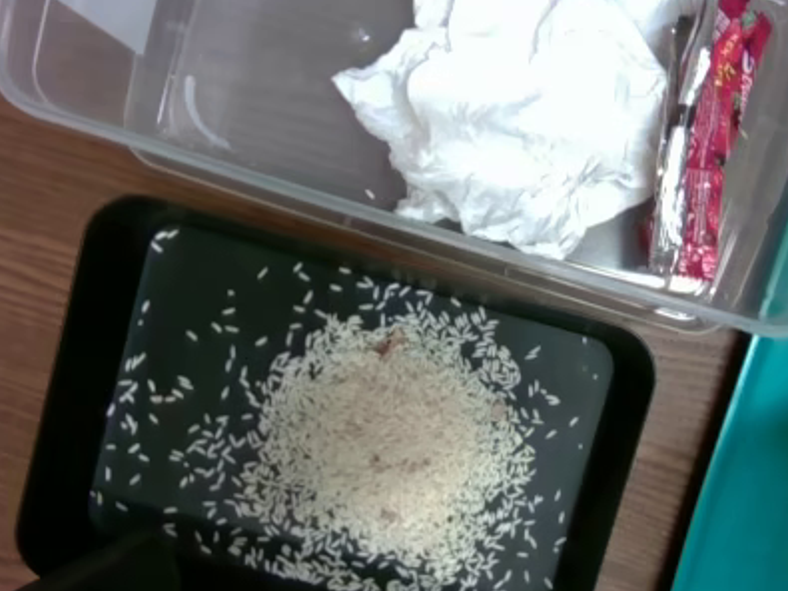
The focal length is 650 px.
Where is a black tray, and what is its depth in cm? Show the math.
Location: (190, 274)
Edges: (52, 375), (610, 529)
Size in the image = √((610 - 52)² + (529 - 375)²) = 579 px
Real size ≈ 28.3 cm
Depth = focal length × real size / size in the image = 650 × 28.3 / 579 = 31.8 cm
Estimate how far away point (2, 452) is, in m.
0.334
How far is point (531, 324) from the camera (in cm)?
33.8
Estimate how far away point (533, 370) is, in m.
0.339
